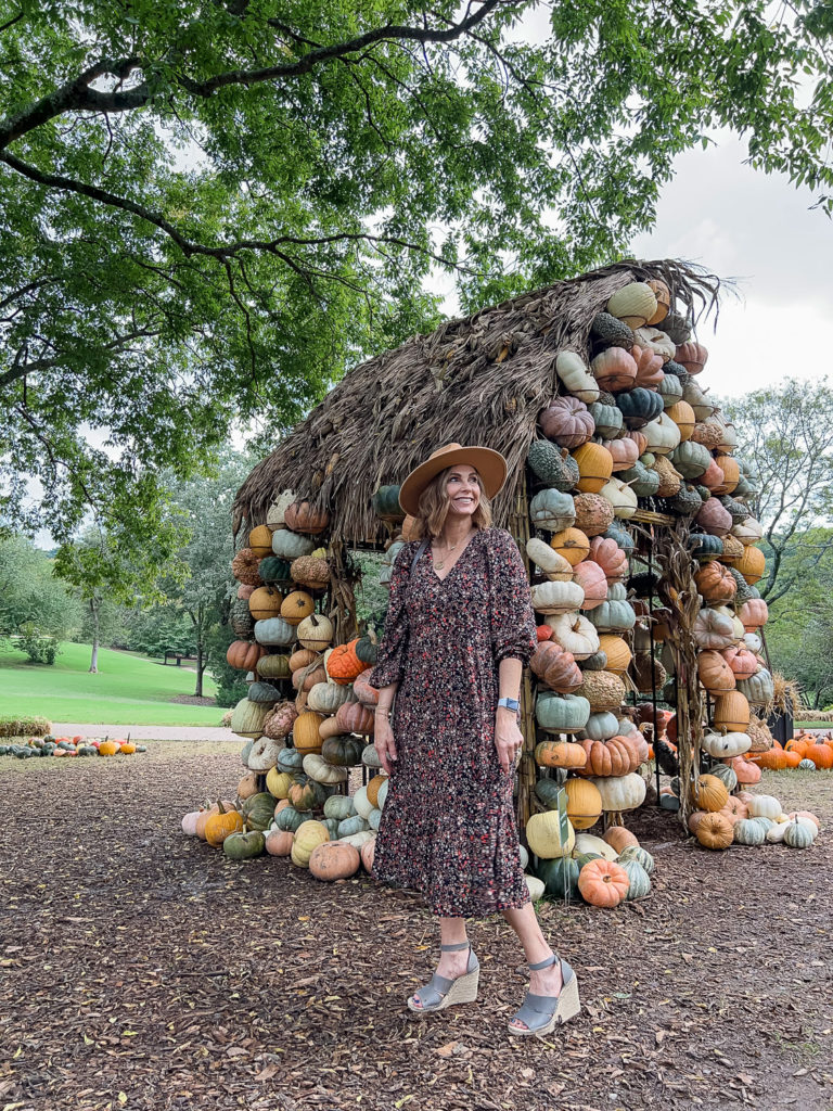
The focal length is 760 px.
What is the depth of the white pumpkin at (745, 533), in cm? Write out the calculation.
Edges: (734, 537), (759, 523)
Physical size: about 22.7 cm
Size in pixels = sqrt((759 - 734)^2 + (537 - 523)^2) = 29 px
Depth = focal length * physical size / size in pixels = 760 * 22.7 / 29 = 594.9 cm
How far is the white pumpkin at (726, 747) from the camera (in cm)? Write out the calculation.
Edges: (701, 745), (751, 745)
Physical size: about 36.5 cm
Size in pixels = 751 - 701 = 50 px
Depth = focal length * physical size / size in pixels = 760 * 36.5 / 50 = 554.8 cm
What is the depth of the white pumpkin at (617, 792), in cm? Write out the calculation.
Edges: (593, 783), (645, 783)
Physical size: about 30.9 cm
Size in pixels = 645 - 593 = 52 px
Depth = focal length * physical size / size in pixels = 760 * 30.9 / 52 = 451.6 cm
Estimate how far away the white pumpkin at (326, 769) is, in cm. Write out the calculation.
Edges: (303, 757), (346, 780)
Physical size: about 33.5 cm
Size in pixels = sqrt((346 - 303)^2 + (780 - 757)^2) = 49 px
Depth = focal length * physical size / size in pixels = 760 * 33.5 / 49 = 519.6 cm
